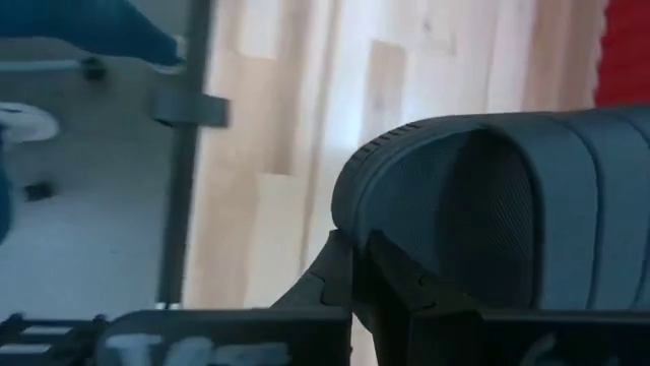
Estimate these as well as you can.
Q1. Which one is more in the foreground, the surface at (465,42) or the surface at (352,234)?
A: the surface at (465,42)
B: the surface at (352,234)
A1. B

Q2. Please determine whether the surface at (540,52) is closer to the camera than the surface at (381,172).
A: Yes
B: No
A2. B

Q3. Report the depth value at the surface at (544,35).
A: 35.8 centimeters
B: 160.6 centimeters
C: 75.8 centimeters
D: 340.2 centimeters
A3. A

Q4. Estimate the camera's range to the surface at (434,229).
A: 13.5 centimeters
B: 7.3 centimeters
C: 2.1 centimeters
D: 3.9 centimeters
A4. A

